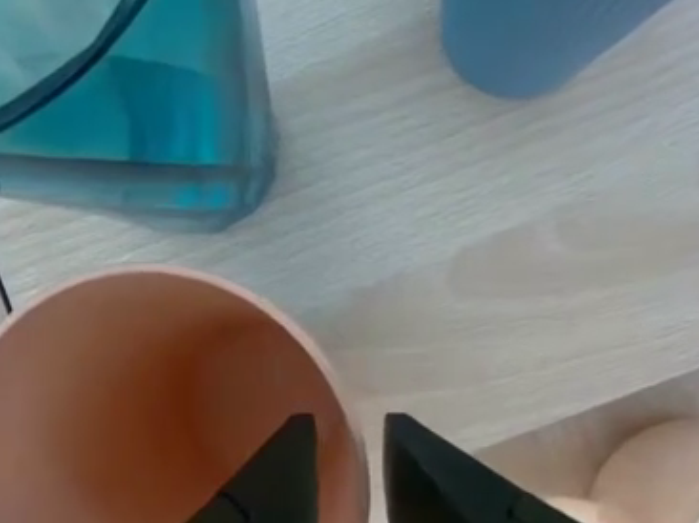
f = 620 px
**If a background remover erased everything farther away than the nearer of the orange cup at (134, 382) and the teal tumbler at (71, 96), would the orange cup be erased?**
Yes.

**Should someone who says the orange cup appears right of the gripper in the wrist camera view be corrected?**
Yes.

**In a list sorted by increasing x-coordinate, would an object exactly at the image centre come before or after the teal tumbler?**
After.

**To move the teal tumbler farther from the middle of the picture, which way would it have to go, left or right?**
Left.

**Was the camera aimed too far right to have the orange cup centred?**
Yes.

**Suppose a sound pulse were emitted from the camera. Which would it hit later, the teal tumbler or the orange cup?**
The orange cup.

